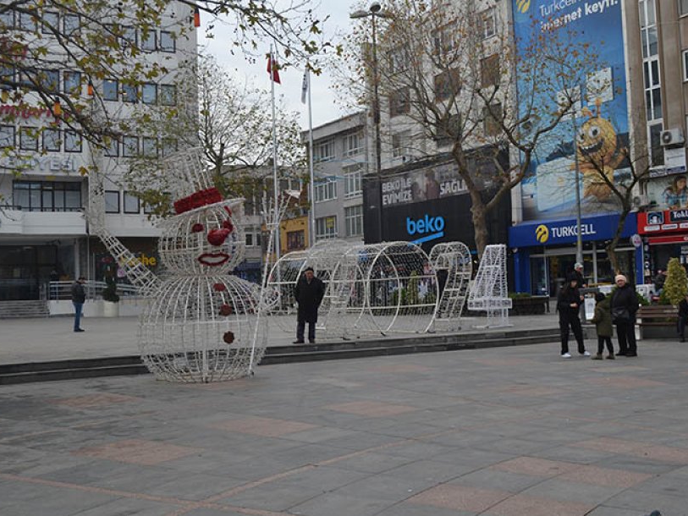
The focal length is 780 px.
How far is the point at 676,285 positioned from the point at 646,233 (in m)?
15.6

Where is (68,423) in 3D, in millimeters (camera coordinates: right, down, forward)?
(-3235, 1946, 9068)

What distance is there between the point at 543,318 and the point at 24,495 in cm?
2345

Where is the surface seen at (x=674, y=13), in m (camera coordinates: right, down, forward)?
(13.44, -9.95, 31.86)

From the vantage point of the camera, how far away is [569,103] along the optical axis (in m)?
27.0

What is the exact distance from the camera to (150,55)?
4446 centimetres

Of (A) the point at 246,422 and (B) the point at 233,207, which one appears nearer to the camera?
(A) the point at 246,422

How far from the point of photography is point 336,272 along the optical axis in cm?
2198

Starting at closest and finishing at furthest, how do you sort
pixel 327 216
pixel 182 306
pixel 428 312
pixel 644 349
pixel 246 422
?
pixel 246 422
pixel 182 306
pixel 644 349
pixel 428 312
pixel 327 216

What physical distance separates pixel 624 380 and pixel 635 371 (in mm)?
1130

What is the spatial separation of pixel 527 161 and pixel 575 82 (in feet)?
24.2

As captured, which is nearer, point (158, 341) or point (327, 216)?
point (158, 341)

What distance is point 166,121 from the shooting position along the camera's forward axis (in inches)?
1350

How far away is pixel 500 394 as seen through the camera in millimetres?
10587

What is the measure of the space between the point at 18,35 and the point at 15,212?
113 ft

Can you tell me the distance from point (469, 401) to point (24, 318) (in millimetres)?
35673

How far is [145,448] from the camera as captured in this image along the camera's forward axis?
752cm

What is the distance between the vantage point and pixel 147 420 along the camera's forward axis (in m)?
9.11

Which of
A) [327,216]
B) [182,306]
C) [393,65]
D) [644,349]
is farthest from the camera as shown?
[327,216]

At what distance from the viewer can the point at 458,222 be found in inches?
1683

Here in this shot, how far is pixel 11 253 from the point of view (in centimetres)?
4798

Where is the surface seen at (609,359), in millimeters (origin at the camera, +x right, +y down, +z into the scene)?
(5037, 1933, 14804)
